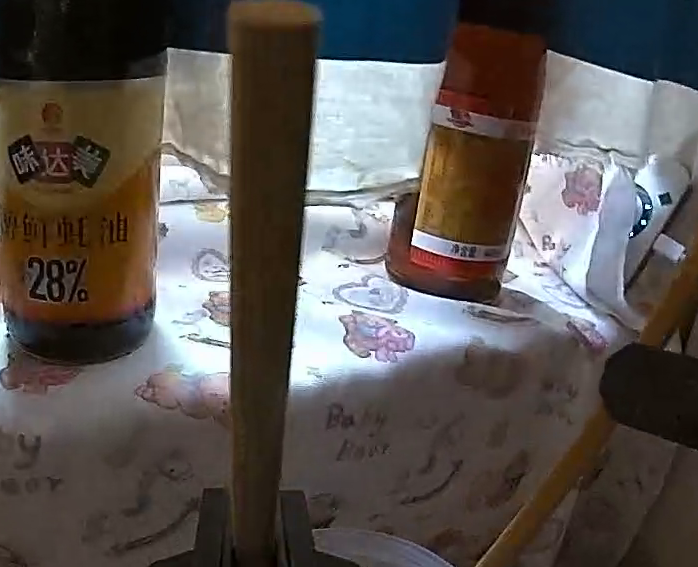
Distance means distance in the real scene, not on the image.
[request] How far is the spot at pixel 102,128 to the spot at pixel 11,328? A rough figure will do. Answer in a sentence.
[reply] The spot at pixel 11,328 lies at a distance from the spot at pixel 102,128 of about 3 in.
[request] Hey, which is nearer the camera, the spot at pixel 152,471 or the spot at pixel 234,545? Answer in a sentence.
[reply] The nearer to the camera, of the spot at pixel 152,471 and the spot at pixel 234,545, is the spot at pixel 234,545.
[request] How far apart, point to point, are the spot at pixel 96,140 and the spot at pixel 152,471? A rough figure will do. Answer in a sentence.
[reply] The 3D distance between the spot at pixel 96,140 and the spot at pixel 152,471 comes to 4 in.
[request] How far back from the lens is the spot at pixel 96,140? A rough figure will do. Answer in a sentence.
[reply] From the lens, the spot at pixel 96,140 is about 7 in away.
